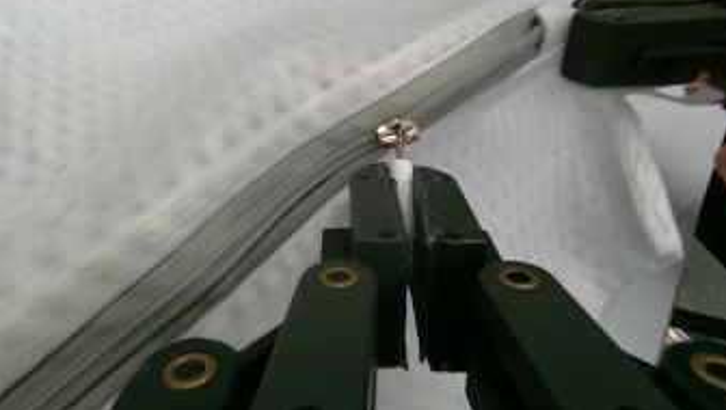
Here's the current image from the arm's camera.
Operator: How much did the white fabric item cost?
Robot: Can't tell from the photo.
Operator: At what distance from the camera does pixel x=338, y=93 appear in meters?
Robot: 0.116
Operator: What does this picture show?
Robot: A black robot gripper holds the pull of a zipper on white textured fabric, with another black gripper part at the upper right.
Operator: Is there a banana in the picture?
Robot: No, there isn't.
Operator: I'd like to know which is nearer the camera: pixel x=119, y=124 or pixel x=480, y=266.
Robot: pixel x=480, y=266
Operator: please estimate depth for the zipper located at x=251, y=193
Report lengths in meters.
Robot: 0.111
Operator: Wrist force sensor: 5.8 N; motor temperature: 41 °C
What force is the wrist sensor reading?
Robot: The wrist force sensor reads 5.8 N.
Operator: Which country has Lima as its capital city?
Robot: Lima is the capital of Peru.
